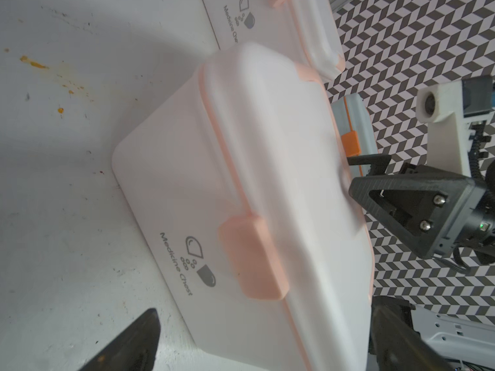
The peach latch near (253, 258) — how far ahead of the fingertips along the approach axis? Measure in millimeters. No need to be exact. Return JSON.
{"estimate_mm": 32}
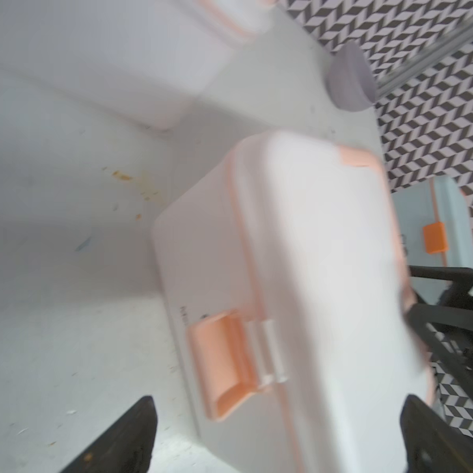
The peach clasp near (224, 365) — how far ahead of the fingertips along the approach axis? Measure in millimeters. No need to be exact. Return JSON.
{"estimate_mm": 36}
